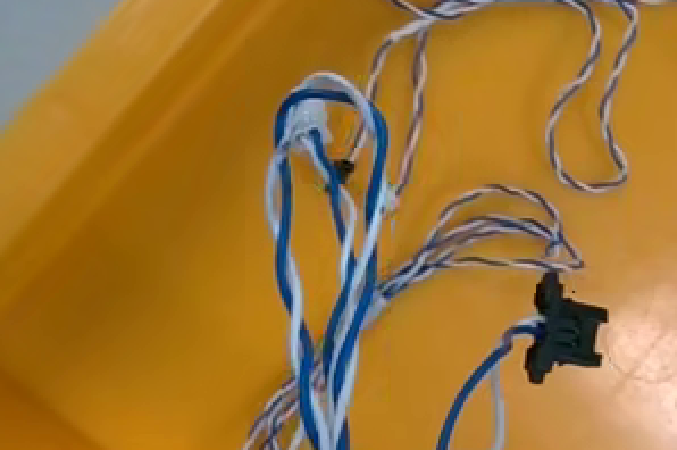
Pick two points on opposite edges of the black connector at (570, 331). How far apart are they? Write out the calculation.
Real size ≈ 2.1 cm
Endpoints: (531, 326), (599, 336)
Apparent size = √((599 − 531)² + (336 − 326)²) = 69 px
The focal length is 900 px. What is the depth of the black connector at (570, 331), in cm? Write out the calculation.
Depth = focal length × real size ÷ apparent size = 900 × 2.1 ÷ 69 = 27.4 cm
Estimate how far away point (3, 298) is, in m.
0.249
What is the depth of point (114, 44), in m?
0.185
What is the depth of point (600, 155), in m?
0.267
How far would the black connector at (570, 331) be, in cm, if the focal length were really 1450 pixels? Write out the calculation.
Depth = focal length × real size ÷ apparent size = 1450 × 2.1 ÷ 69 = 44.1 cm
